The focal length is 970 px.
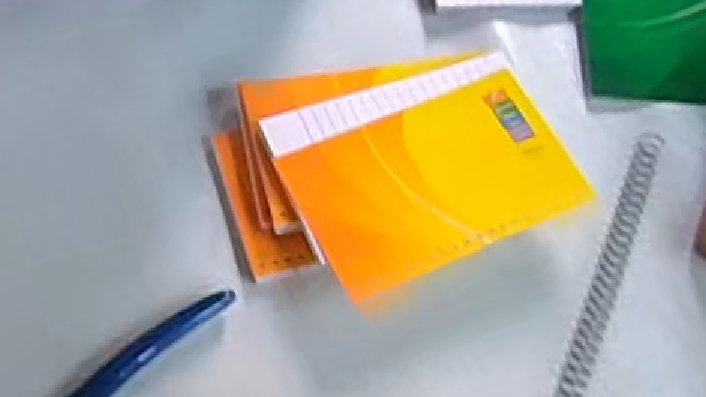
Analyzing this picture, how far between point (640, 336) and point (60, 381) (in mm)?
260

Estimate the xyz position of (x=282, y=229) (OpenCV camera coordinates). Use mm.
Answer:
(-32, 14, 444)

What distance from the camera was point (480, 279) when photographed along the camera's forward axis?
463mm

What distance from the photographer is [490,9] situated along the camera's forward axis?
0.54 meters

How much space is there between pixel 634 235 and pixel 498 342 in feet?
0.29

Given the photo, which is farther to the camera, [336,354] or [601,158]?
[601,158]

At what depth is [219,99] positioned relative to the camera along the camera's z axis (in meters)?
0.49

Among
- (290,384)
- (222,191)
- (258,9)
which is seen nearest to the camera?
(290,384)

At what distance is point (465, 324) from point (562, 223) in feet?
0.24

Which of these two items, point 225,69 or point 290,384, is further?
point 225,69

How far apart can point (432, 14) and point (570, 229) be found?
0.14 metres

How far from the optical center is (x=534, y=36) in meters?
0.53

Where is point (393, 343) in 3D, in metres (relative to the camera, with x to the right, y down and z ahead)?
(0.018, 0.066, 0.440)

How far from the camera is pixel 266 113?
46.6 centimetres

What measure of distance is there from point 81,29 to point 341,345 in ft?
0.71

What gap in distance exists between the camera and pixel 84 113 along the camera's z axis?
0.48 metres

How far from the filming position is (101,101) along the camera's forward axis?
48.7 cm

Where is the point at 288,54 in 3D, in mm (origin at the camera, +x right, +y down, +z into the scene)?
(-34, -75, 509)

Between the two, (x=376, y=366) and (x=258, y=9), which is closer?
(x=376, y=366)

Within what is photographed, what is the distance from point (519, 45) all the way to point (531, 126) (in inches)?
2.90

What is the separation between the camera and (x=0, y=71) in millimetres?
486

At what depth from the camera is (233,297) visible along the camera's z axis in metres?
0.43

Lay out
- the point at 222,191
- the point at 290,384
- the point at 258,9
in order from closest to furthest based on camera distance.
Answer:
1. the point at 290,384
2. the point at 222,191
3. the point at 258,9
